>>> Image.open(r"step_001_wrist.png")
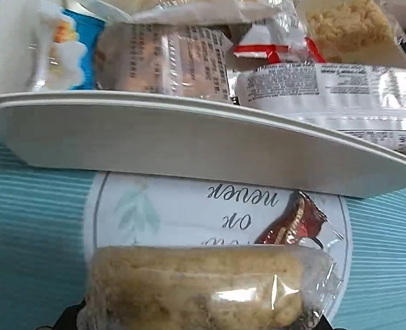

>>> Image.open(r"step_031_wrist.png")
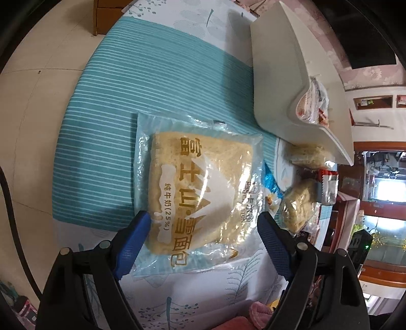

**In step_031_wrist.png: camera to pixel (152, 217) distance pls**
Maybe 10.7 cm.

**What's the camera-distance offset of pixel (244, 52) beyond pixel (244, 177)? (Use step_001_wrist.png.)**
Estimated 3.2 cm.

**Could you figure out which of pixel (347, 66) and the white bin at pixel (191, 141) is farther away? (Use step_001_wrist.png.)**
Probably pixel (347, 66).

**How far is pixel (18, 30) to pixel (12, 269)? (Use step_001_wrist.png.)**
They're about 14.6 cm apart.

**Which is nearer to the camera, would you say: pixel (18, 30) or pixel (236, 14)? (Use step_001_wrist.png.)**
Pixel (18, 30) sits closer.

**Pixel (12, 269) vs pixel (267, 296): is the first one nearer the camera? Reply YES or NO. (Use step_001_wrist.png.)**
NO

